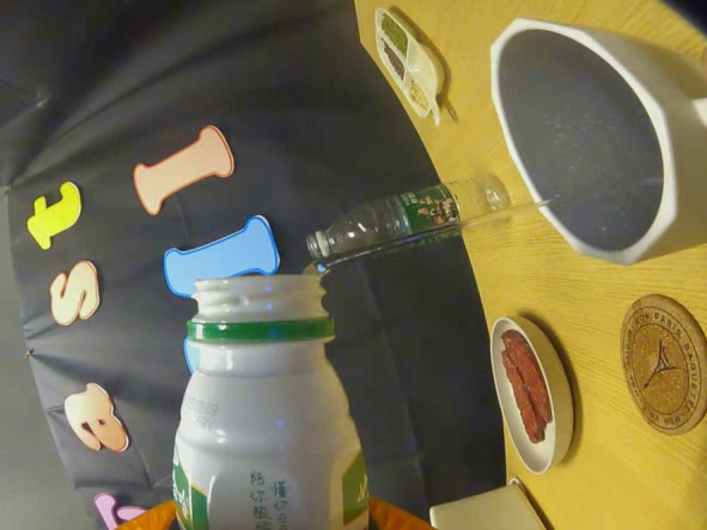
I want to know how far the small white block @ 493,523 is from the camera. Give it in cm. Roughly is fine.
35 cm
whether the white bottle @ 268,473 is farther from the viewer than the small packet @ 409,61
no
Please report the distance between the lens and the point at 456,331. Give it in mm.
692 mm
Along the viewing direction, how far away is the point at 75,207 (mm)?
837 mm
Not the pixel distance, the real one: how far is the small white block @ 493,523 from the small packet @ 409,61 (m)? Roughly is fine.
0.66 m
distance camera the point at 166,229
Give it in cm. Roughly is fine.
80 cm
